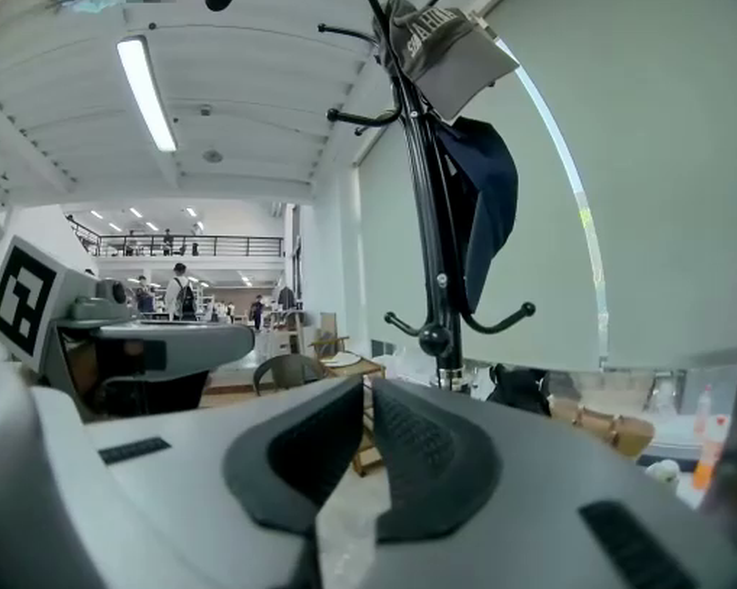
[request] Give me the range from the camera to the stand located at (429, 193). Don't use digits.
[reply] Twenty-five centimetres.
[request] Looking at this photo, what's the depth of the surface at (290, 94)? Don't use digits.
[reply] One hundred forty-one centimetres.
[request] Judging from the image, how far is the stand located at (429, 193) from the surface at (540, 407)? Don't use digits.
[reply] Ninety centimetres.
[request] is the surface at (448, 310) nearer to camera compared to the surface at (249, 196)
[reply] Yes.
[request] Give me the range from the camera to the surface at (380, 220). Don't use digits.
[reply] One hundred seventy-six centimetres.
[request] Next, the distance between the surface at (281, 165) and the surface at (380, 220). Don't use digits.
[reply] One hundred seventy-two centimetres.
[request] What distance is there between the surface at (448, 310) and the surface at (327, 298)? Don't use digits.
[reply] Two hundred thirty-one centimetres.
